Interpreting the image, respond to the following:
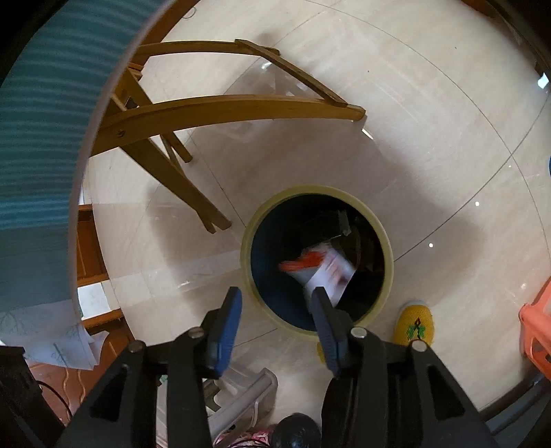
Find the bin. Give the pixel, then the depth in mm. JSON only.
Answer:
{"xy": [387, 241], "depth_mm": 241}

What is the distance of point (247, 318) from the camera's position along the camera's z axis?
2.248 ft

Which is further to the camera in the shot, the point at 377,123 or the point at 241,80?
the point at 241,80

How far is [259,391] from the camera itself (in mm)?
588

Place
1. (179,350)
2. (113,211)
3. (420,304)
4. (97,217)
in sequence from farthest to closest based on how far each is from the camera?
(97,217)
(113,211)
(420,304)
(179,350)

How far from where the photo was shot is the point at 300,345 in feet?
1.975

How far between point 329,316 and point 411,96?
58.4cm

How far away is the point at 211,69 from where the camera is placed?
64.9cm

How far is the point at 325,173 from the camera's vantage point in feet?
1.663

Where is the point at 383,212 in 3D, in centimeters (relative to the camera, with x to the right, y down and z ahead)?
(25.5, -6.0, 44.9)

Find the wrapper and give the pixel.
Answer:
(322,267)

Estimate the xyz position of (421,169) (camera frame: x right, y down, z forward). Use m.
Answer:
(0.343, -0.160, 0.393)

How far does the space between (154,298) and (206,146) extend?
0.848 m

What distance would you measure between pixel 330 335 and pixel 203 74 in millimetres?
1010

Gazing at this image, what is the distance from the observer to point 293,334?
0.320 meters

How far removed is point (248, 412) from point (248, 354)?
0.236 meters

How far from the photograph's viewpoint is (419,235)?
1.357 feet

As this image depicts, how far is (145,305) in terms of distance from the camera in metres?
1.069

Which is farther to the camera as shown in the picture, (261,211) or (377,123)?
(377,123)
